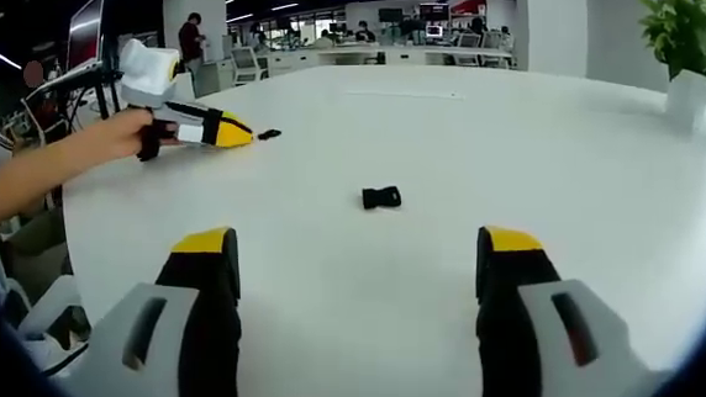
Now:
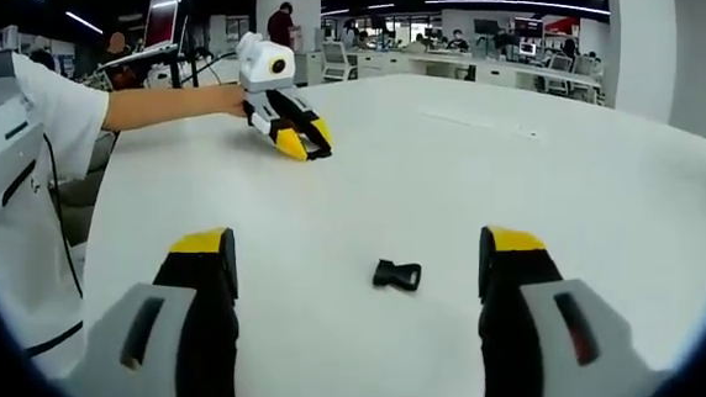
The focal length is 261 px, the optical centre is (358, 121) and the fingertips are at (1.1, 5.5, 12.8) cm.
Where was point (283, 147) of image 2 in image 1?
[228, 141]
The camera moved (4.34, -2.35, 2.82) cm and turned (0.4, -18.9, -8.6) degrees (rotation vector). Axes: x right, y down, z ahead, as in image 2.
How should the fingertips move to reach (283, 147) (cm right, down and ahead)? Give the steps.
Same point in image 1: (228, 141)
Lens distortion: too large to triangulate
Estimated depth ≈ 33.0 cm
Right of the camera ≈ -9.8 cm
Down from the camera ≈ 3.4 cm
Offset = (right, down, depth) - fingertips = (-9.8, 3.4, 33.0) - (1.1, 5.5, 12.8) = (-10.9, -2.1, 20.2) cm
Is that point where the fingertips would close? no
